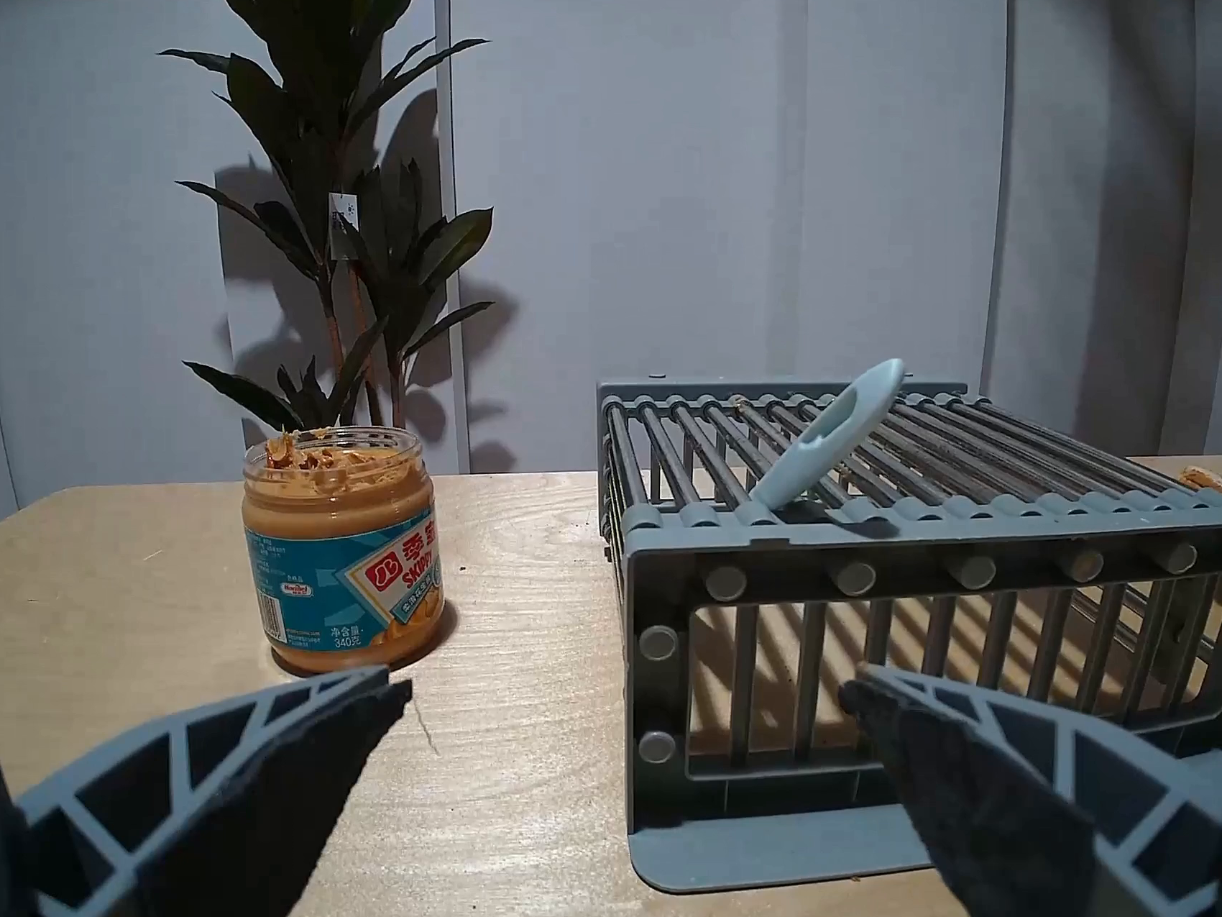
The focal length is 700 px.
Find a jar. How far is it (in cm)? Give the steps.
Location: (338, 502)
Edges: (250, 557), (435, 538)
Apparent size = sqrt((435 - 250)^2 + (557 - 538)^2) = 186 px
Actual size: about 7.0 cm
Depth = focal length * actual size / apparent size = 700 * 7.0 / 186 = 26.3 cm
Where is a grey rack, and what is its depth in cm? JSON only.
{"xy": [977, 546], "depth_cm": 17.8}
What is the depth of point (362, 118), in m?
1.282
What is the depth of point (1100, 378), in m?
1.950
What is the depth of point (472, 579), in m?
0.356
